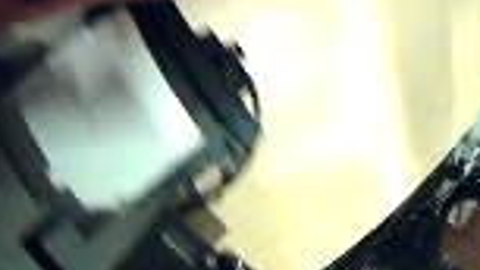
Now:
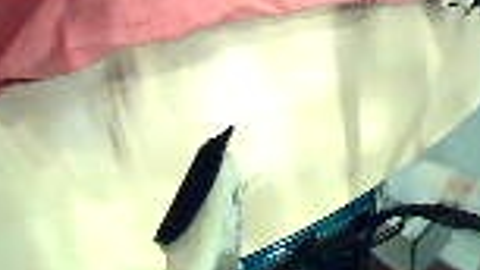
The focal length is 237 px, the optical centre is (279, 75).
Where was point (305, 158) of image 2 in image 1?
[387, 84]
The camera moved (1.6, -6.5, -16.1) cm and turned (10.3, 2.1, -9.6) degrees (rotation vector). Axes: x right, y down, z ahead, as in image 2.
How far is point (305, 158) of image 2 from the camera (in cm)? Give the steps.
In image 1: (387, 84)
Lens distortion: too large to triangulate
Estimated depth ≈ 27.2 cm
